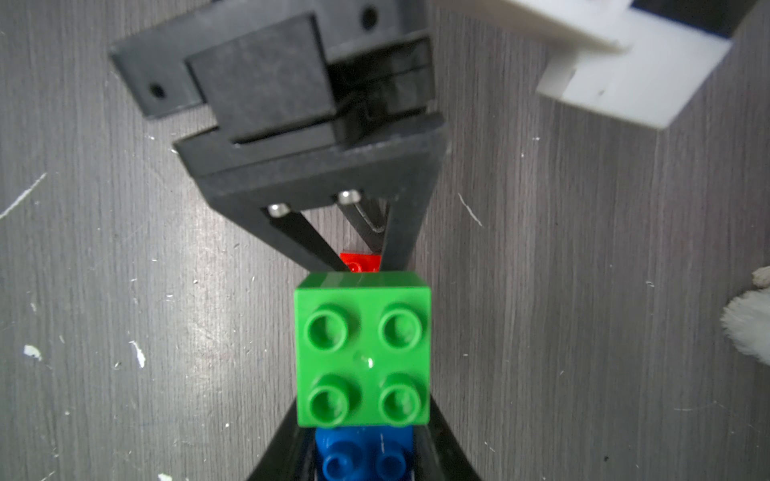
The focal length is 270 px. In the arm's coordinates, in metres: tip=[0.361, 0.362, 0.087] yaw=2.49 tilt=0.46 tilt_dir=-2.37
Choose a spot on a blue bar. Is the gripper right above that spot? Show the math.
Blue bar: at (362, 453)
Going straight down, the gripper lands at: (375, 396)
Gap right in the image: about -0.005 m
Gap up in the image: about -0.008 m
Image right, in the arm's axes = (cos(yaw), sin(yaw)) = (cos(2.49), sin(2.49)) = (-0.795, 0.606)
Image up, in the arm's axes = (-sin(yaw), cos(yaw)) = (-0.606, -0.795)
Move = gap right * image right + gap up * image up = -0.005 * (-0.795, 0.606) + (-0.008) * (-0.606, -0.795) = (0.009, 0.003) m
New position = tip + move = (0.361, 0.362) + (0.009, 0.003) = (0.370, 0.365) m
Distance to move = sqrt(0.009^2 + 0.003^2) = 0.009 m
Lined up (within 0.02 m)? 0.009 < 0.02, so yes
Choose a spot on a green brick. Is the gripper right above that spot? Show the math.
Green brick: at (361, 348)
Going straight down, the gripper lands at: (375, 396)
Gap right in the image: about -0.006 m
Gap up in the image: about 0.026 m
Image right, in the arm's axes = (cos(yaw), sin(yaw)) = (cos(2.49), sin(2.49)) = (-0.795, 0.606)
Image up, in the arm's axes = (-sin(yaw), cos(yaw)) = (-0.606, -0.795)
Move = gap right * image right + gap up * image up = -0.006 * (-0.795, 0.606) + 0.026 * (-0.606, -0.795) = (-0.011, -0.024) m
New position = tip + move = (0.361, 0.362) + (-0.011, -0.024) = (0.350, 0.338) m
Distance to move = sqrt((-0.011)^2 + (-0.024)^2) = 0.026 m
Lined up (within 0.02 m)? 0.026 >= 0.02, so no
